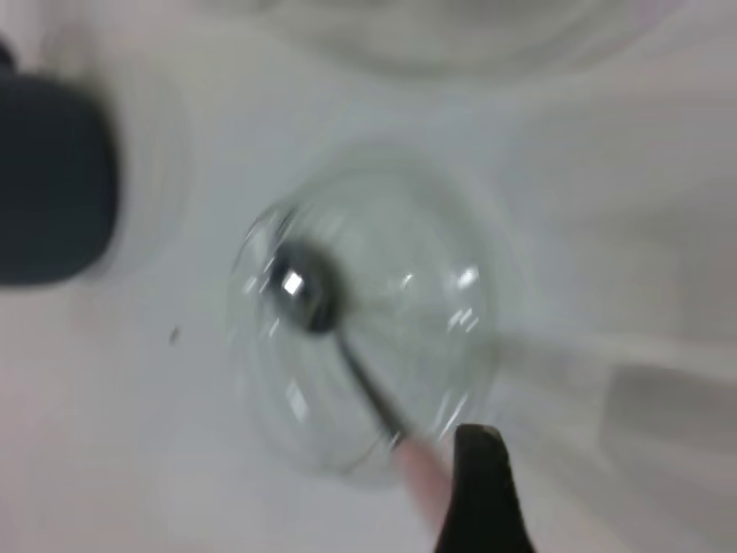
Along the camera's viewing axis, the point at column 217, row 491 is 27 cm out.
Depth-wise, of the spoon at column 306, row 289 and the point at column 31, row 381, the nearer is the spoon at column 306, row 289.
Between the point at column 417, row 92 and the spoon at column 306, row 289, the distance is 7 cm.
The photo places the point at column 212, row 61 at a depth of 25 cm.
